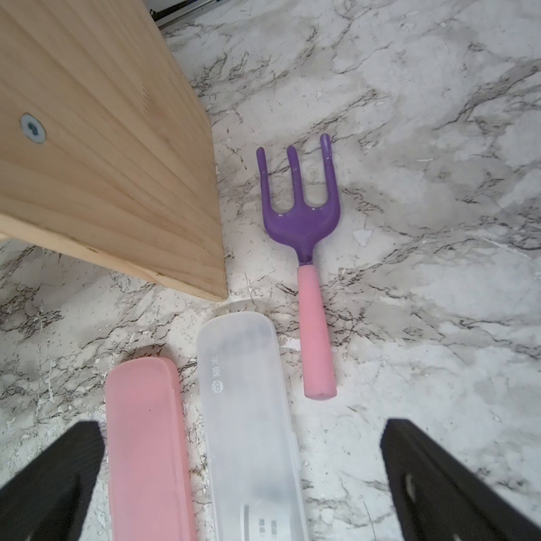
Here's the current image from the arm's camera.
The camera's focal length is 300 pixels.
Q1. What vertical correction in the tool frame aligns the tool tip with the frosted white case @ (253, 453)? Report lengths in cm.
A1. down 15.4

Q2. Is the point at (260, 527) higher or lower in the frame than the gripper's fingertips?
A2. lower

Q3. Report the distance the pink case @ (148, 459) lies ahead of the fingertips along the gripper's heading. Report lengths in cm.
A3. 11.2

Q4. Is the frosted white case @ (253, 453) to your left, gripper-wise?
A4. no

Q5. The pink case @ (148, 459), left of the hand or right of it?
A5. left

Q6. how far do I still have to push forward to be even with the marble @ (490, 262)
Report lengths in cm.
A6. 15.3

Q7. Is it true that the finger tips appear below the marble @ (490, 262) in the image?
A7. yes

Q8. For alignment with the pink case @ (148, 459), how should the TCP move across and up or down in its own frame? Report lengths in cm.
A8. left 8.3 and down 18.0

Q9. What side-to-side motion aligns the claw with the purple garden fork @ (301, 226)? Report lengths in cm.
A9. right 5.6

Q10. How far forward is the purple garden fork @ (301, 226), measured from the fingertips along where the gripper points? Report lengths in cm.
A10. 20.4

